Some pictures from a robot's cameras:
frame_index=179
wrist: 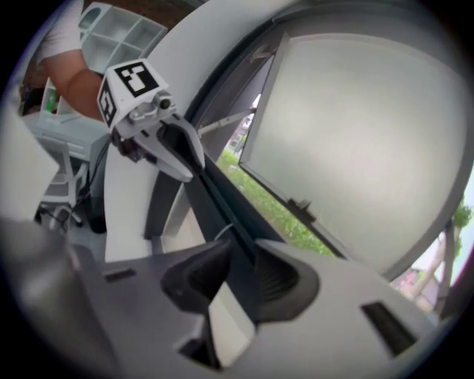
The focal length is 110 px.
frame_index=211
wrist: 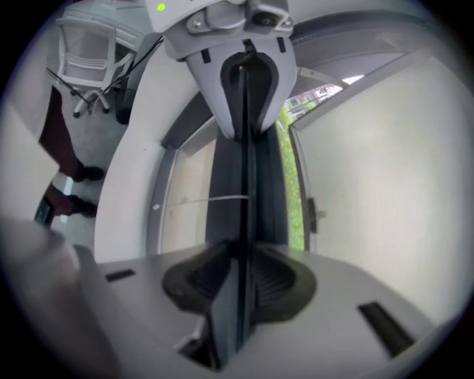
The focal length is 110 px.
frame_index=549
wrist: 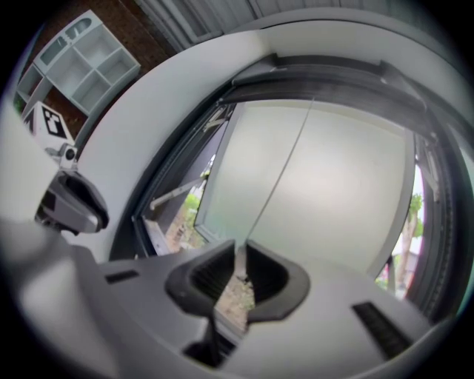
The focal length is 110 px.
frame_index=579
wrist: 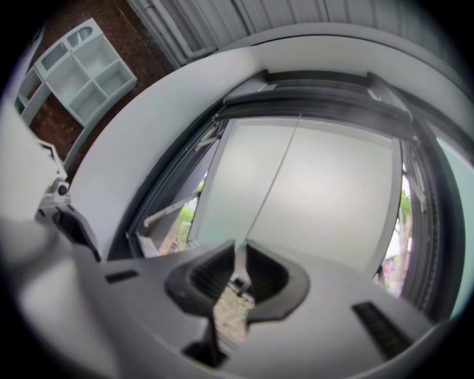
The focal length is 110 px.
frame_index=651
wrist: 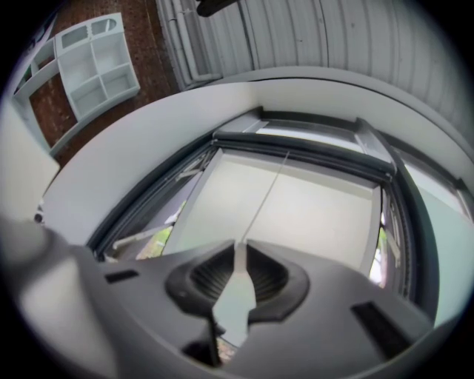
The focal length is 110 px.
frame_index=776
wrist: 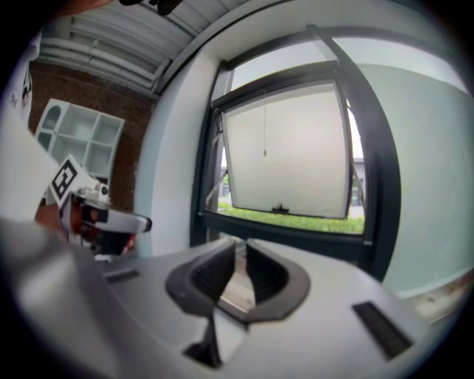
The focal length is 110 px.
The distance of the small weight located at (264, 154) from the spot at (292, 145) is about 18.9 centimeters.
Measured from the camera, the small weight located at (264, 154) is 71.8 centimeters away.
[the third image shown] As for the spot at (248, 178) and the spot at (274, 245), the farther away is the spot at (248, 178).
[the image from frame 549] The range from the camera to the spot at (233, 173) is 53.0 centimeters.
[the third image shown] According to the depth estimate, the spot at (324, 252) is 28.8 centimeters from the camera.
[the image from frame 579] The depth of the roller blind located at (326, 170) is 34.2 centimeters.
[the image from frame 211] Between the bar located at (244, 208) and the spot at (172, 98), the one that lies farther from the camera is the spot at (172, 98).
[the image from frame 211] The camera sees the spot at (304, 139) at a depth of 42.3 centimeters.
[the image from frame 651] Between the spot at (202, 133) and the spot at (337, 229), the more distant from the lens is the spot at (202, 133).
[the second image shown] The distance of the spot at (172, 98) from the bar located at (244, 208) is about 58.9 centimeters.
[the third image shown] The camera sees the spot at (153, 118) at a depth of 32.4 centimeters.
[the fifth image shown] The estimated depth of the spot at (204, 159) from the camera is 56.2 centimeters.
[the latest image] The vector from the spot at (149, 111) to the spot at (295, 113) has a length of 196.1 centimeters.
